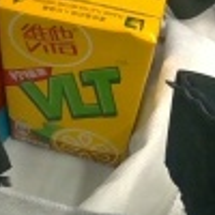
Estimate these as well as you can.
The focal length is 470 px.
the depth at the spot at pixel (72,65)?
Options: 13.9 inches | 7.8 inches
7.8 inches
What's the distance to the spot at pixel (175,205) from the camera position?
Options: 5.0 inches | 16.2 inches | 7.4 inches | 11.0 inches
7.4 inches
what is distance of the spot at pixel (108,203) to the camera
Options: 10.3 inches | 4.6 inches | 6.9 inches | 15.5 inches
6.9 inches
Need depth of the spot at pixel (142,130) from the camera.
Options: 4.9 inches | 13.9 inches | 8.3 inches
8.3 inches
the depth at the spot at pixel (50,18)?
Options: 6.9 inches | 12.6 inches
6.9 inches
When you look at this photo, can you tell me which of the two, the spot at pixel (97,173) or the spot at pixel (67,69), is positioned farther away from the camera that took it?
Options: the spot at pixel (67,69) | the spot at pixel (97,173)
the spot at pixel (97,173)
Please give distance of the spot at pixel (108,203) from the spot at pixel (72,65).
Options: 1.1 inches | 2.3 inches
2.3 inches
